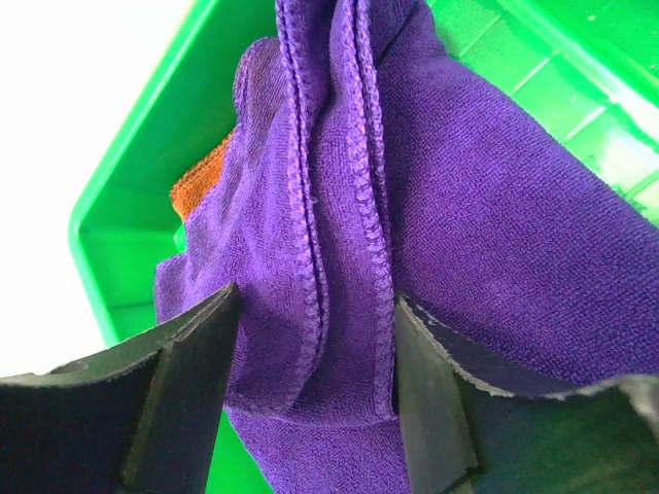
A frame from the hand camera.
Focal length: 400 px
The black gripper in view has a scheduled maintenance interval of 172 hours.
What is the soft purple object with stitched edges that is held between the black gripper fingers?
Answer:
It is a piece of fabric resembling a plush towel or cloth.
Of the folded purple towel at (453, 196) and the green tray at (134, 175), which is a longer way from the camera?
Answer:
the green tray
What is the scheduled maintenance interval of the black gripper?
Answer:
172 hours
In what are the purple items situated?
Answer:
They are situated in a bright green plastic container.
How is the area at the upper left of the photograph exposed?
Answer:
It is heavily overexposed and appears almost entirely white, with no discernible detail.
